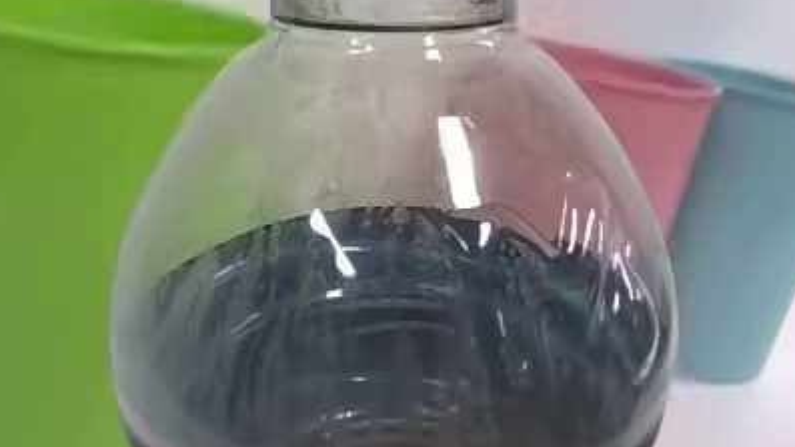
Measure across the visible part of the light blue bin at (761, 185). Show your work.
Actual span ≈ 24.2 cm
Edges: (760, 372), (773, 77)
Span in the image = √((773 − 760)² + (372 − 77)²) = 295 px
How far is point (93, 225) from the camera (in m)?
0.31
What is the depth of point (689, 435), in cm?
52.2
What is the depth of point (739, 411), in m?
0.56
